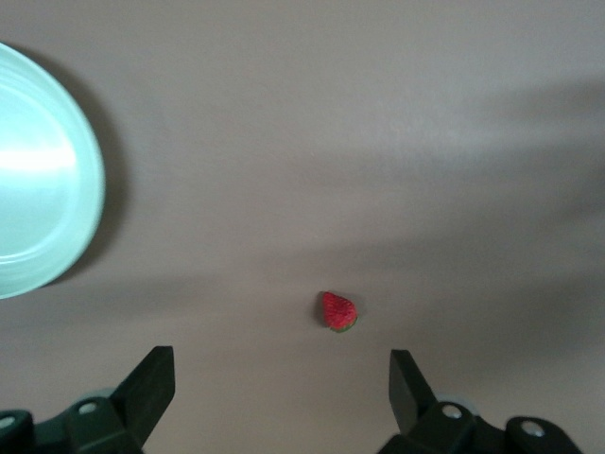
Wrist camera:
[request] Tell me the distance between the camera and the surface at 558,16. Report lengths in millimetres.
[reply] About 331 millimetres from the camera.
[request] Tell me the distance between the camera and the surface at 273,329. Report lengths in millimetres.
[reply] About 351 millimetres from the camera.
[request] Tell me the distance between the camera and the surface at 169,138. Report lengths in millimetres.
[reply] About 305 millimetres from the camera.
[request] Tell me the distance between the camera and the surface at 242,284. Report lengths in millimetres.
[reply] About 338 millimetres from the camera.
